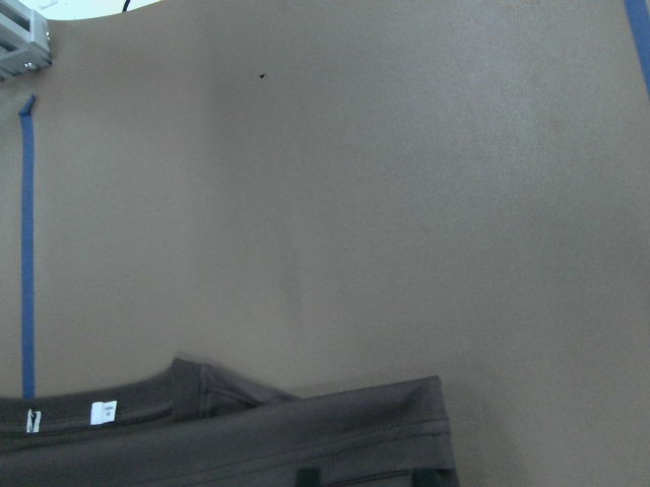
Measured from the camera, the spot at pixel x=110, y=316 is 30.6 cm away.
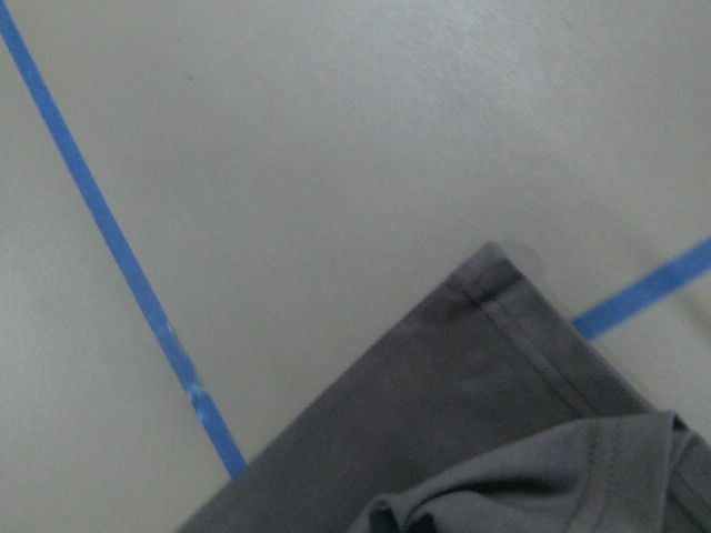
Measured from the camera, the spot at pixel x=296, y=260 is 22.6 cm away.
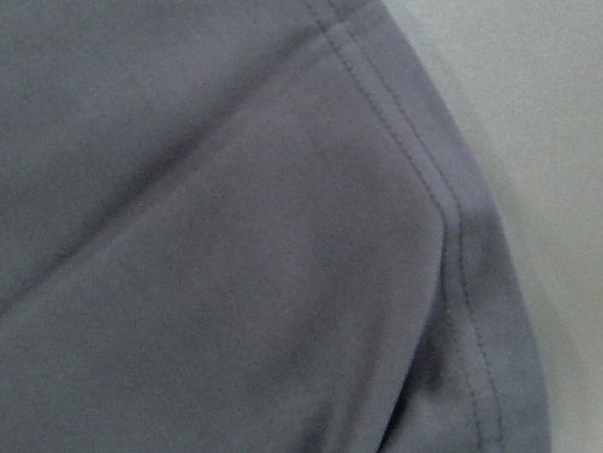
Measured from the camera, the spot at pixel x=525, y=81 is 16.2 cm away.
